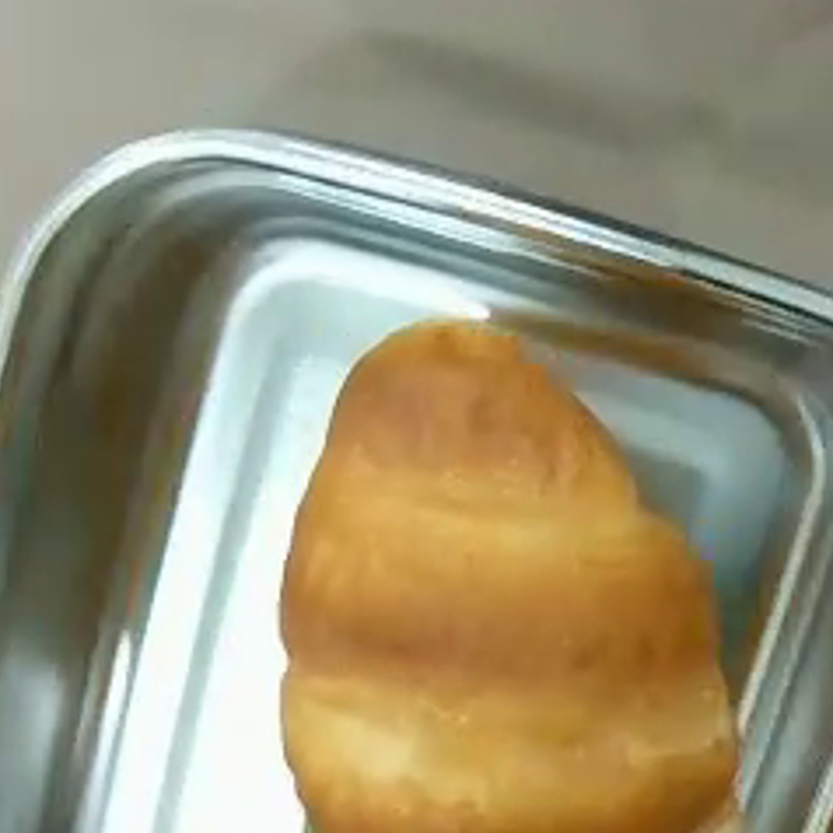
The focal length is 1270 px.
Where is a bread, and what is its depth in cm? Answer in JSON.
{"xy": [505, 694], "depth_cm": 11.4}
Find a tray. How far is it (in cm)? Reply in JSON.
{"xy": [103, 813], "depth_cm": 21.2}
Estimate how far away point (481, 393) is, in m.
0.118
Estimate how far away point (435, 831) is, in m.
0.112
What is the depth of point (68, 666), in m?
0.196
